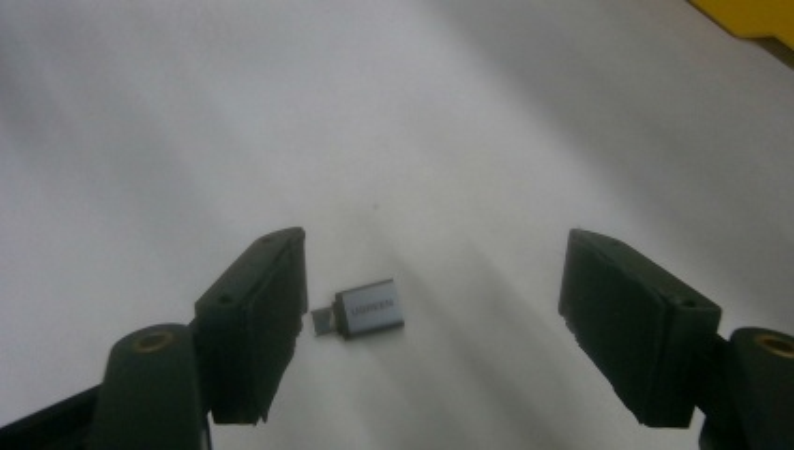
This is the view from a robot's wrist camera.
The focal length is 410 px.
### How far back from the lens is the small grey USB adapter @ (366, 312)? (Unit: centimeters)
About 11.9cm from the camera.

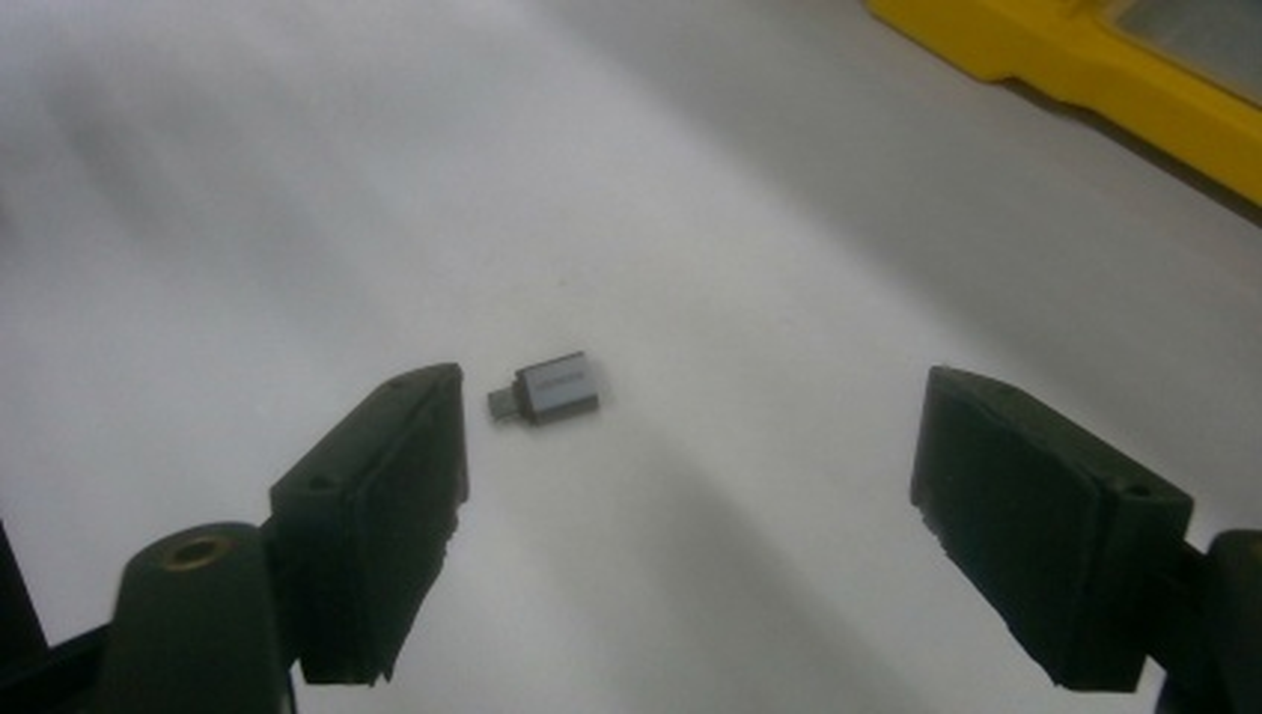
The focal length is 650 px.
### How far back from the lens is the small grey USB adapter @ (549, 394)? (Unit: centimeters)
About 15.8cm from the camera.

